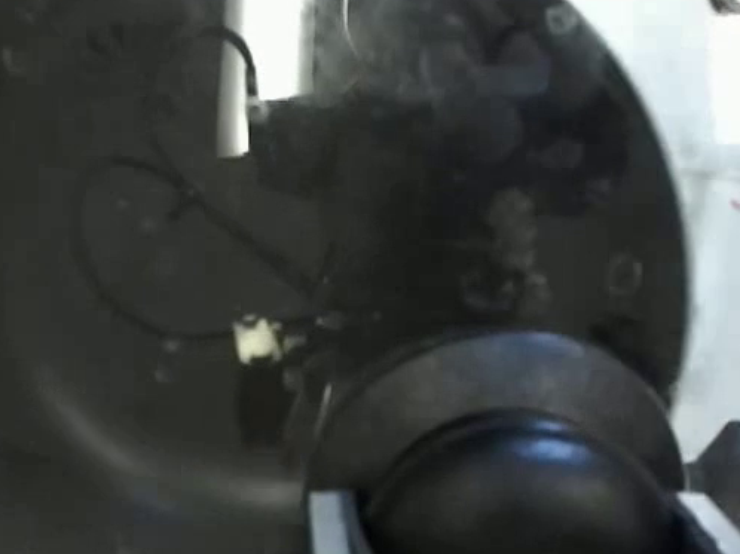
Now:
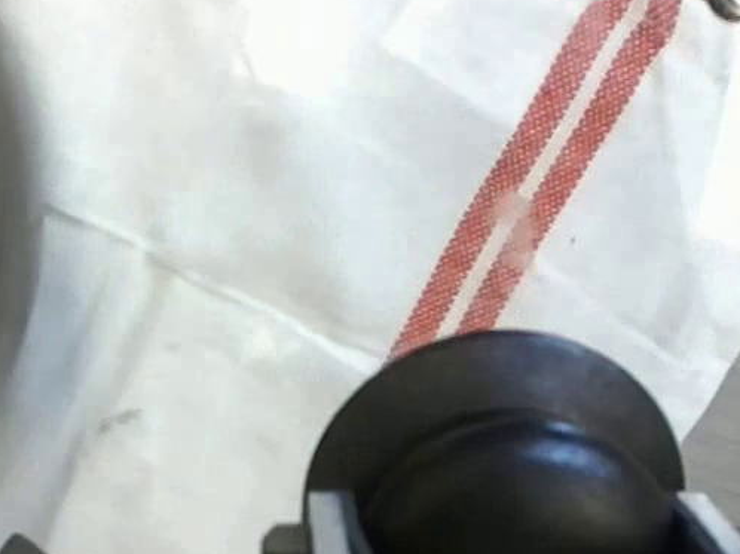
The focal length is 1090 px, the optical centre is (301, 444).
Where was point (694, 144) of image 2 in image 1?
out of view
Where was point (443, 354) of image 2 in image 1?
moved
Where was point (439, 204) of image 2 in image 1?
out of view
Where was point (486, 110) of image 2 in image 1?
out of view
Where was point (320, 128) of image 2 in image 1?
out of view
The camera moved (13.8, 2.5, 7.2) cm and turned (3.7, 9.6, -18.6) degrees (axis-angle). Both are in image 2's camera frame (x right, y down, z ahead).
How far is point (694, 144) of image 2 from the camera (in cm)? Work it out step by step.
Same point in image 1: out of view, so can't triangulate
Depth ~ 31.6 cm
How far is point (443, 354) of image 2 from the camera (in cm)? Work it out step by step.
Same point in image 1: it moved, so can't triangulate
Depth ~ 16.7 cm
